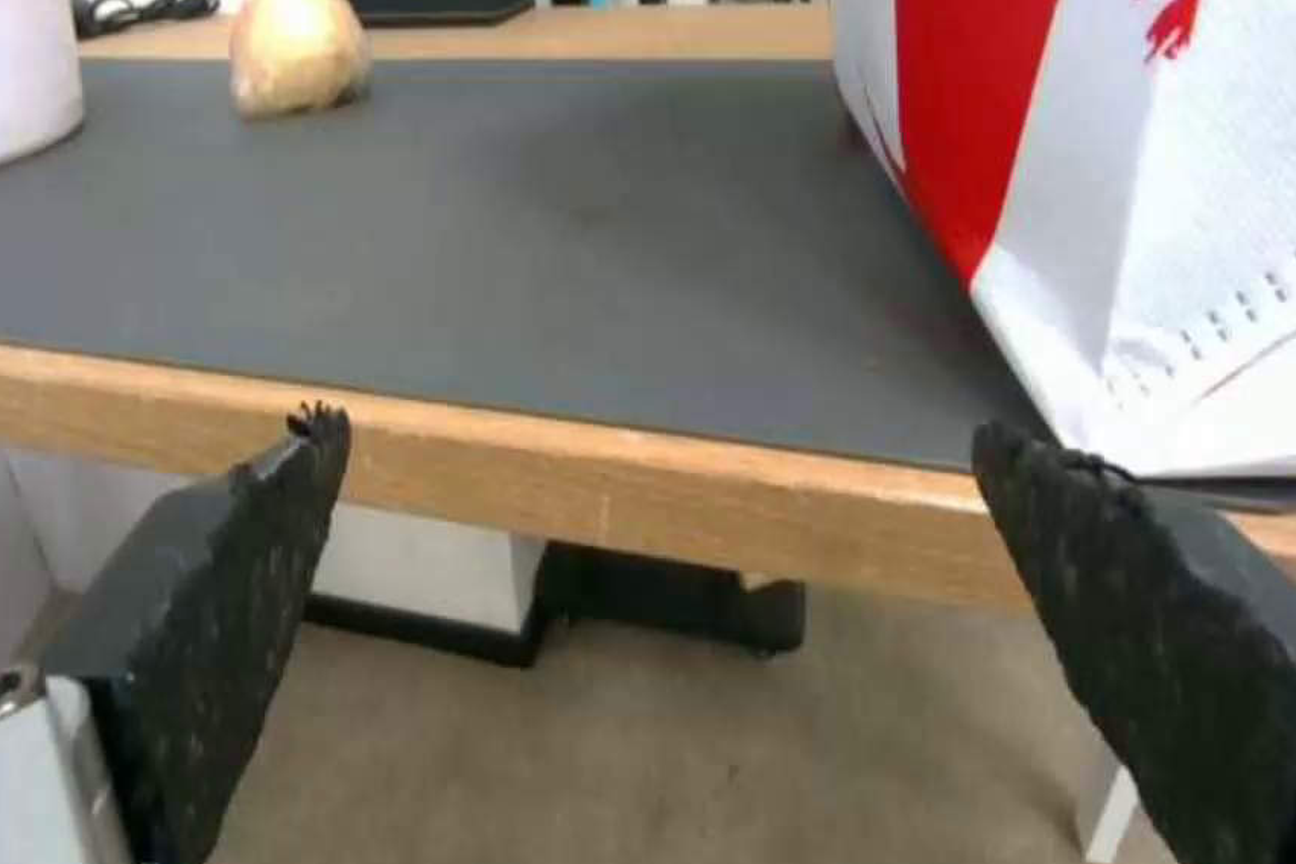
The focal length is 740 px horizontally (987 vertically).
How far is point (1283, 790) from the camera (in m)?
0.071
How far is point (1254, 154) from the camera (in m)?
0.152
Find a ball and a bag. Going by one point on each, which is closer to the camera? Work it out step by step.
Ball: at (297, 41), depth: about 44.7 cm
Bag: at (1082, 117), depth: about 16.2 cm
Depths: 16.2 < 44.7
Closer to the camera: bag
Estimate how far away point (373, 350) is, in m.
0.248
